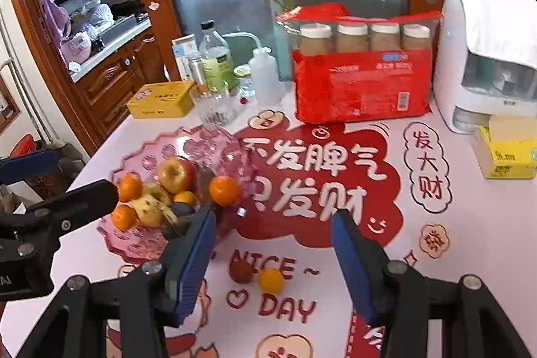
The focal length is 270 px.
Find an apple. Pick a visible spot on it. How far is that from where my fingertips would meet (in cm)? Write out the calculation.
Where the fingertips would meet: at (275, 218), depth ≈ 12.9 cm
Apple: at (178, 171), depth ≈ 42.1 cm
Forward = object depth − fingertip depth = 42.1 − 12.9 = 29.2 cm
Right of the fingertips ≈ -15.7 cm
Down from the fingertips ≈ 0.9 cm
Distance = √(forward² + right² + down²) = √(29.2² + (-15.7)² + 0.9²) = 33.2 cm
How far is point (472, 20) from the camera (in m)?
0.302
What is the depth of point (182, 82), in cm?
67.6
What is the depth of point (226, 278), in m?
0.334
